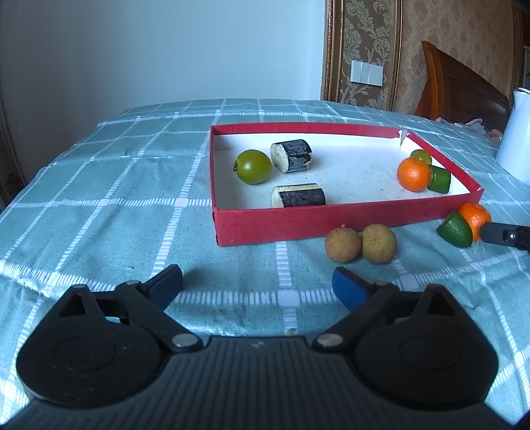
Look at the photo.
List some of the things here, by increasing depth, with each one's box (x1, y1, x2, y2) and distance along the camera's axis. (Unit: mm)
brown longan fruit: [361, 224, 397, 264]; 152 mm
brown longan fruit: [325, 225, 362, 264]; 155 mm
green cucumber piece: [436, 210, 473, 248]; 167 mm
green round fruit: [233, 150, 273, 185]; 223 mm
small orange fruit: [397, 157, 431, 192]; 233 mm
green cucumber piece: [428, 165, 451, 194]; 235 mm
green round fruit: [410, 149, 432, 165]; 274 mm
red and white box: [209, 122, 484, 246]; 286 mm

